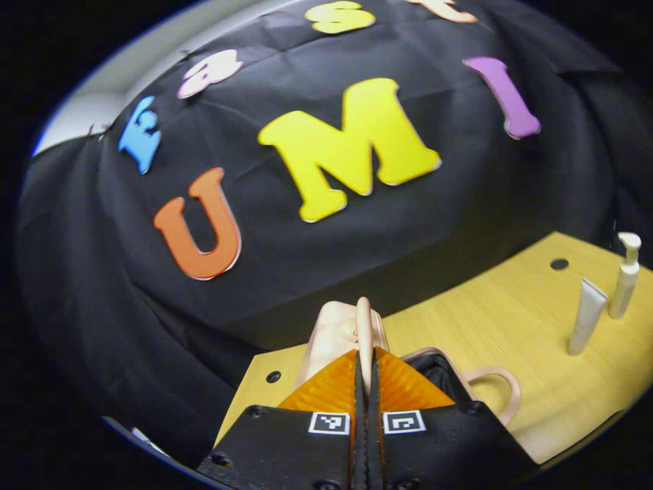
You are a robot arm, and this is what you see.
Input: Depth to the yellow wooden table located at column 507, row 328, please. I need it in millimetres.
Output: I'd estimate 306 millimetres.
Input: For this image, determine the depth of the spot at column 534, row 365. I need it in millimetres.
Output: Roughly 196 millimetres.
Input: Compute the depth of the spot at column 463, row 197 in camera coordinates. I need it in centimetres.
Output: About 42.0 centimetres from the camera.
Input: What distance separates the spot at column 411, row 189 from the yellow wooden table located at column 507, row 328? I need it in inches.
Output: I'd say 14.8 inches.
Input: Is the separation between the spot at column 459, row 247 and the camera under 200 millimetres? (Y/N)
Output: N
